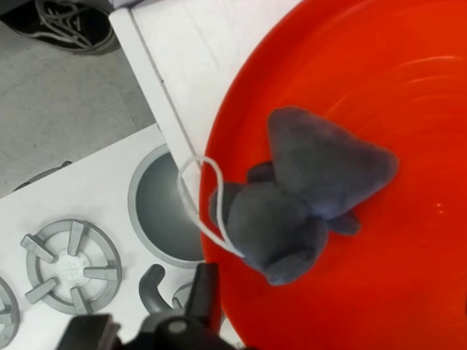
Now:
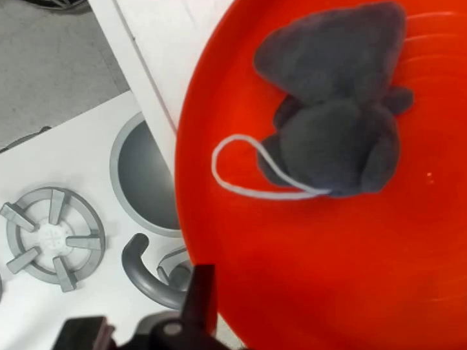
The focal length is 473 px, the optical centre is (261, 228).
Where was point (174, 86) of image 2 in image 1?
[197, 123]
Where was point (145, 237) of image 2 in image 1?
[161, 268]
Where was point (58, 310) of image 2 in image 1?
hidden
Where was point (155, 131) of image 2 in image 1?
[179, 161]
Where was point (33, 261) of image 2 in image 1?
[51, 291]
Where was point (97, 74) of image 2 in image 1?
[116, 111]
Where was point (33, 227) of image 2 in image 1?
[53, 258]
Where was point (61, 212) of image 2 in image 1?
[80, 243]
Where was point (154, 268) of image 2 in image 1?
[169, 298]
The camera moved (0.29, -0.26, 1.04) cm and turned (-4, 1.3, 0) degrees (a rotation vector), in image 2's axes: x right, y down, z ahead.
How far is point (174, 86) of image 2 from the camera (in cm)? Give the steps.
Match in image 1: (197, 123)
Lens distortion: small
Corrected for the turn = (197, 123) rotated by (4, -1.3, 0) degrees = (185, 87)
Shift in x = 185 - 174 = 11 px
Pixels from centre = 185 - 261 = -76 px
Depth = (focal length * move right - pixels from centre * move ahead) / shift = (473 * 0.29 - (-76) * 1.04) / 11 = (137.17 - (-79.04)) / 11 = 216.21 / 11 = 19.7 cm
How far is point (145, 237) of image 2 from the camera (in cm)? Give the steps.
Match in image 1: (161, 268)
Lens distortion: small
Corrected for the turn = (161, 268) rotated by (4, -1.3, 0) degrees = (150, 235)
Shift in x = 150 - 145 = 5 px, too small to triangulate
Depth by eye ≈ 50.6 cm
